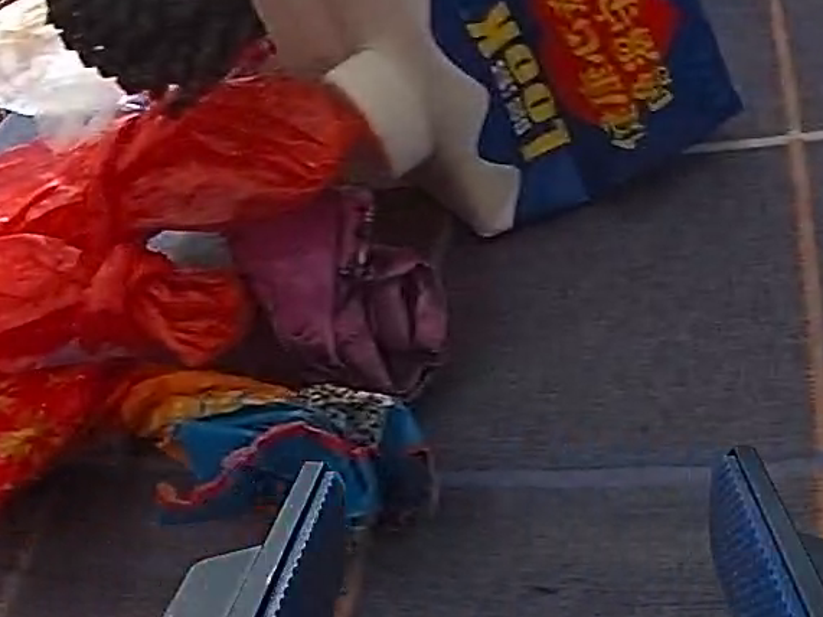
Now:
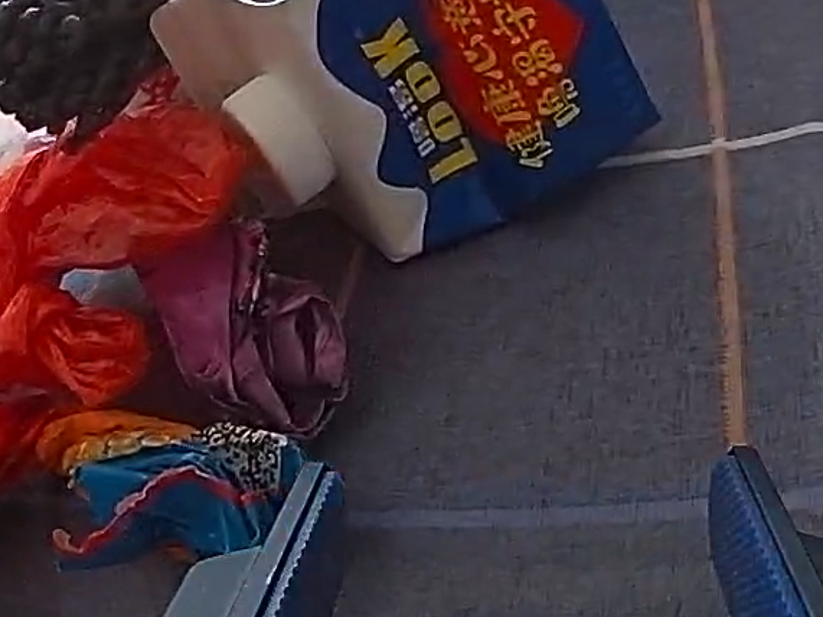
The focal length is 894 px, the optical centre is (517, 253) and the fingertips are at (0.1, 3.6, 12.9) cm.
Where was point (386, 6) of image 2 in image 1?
out of view
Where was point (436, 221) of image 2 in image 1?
[527, 198]
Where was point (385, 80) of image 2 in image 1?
[488, 59]
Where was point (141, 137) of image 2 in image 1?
[245, 105]
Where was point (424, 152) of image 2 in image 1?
[519, 131]
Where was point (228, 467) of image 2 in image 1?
[333, 425]
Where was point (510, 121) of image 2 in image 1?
[606, 104]
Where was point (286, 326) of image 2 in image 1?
[389, 291]
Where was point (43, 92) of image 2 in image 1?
[146, 57]
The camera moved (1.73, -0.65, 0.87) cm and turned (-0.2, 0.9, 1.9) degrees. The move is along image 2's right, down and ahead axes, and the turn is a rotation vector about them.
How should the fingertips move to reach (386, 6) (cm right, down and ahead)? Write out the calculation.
Same point in image 1: out of view, so can't triangulate
Depth ≈ 18.5 cm
Right of the camera ≈ -2.8 cm
Down from the camera ≈ -5.3 cm
From the fingertips = (right, down, depth) - fingertips = (-2.8, -5.3, 18.5) - (0.1, 3.6, 12.9) = (-2.9, -8.9, 5.6) cm
Would the fingertips close on that exact spot? no
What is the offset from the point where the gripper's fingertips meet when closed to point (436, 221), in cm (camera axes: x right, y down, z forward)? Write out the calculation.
Same point in image 1: (527, 198)
Lens distortion: small
With the camera's turn undone = (527, 198) rotated by (0.2, -0.9, -1.9) degrees = (511, 195)
Disparity in x = 511 - 436 = 75 px
Pixels from centre = 511 - 517 = -6 px
Depth = (focal length · move right - pixels from centre · move ahead) / disparity = (894 · 1.73 - (-6) · 0.87) / 75 = (1546.62 - (-5.22)) / 75 = 1551.84 / 75 = 20.7 cm
Right of the camera = (x - centre x) · depth / focal length = (436 - 517) · 20.7 / 894 = -1.9 cm
Down from the camera = (y - centre y) · depth / focal length = (221 - 253) · 20.7 / 894 = -0.7 cm
From the fingertips = (right, down, depth) - fingertips = (-1.9, -0.7, 20.7) - (0.1, 3.6, 12.9) = (-2.0, -4.3, 7.8) cm
Would the fingertips close on that exact spot? no
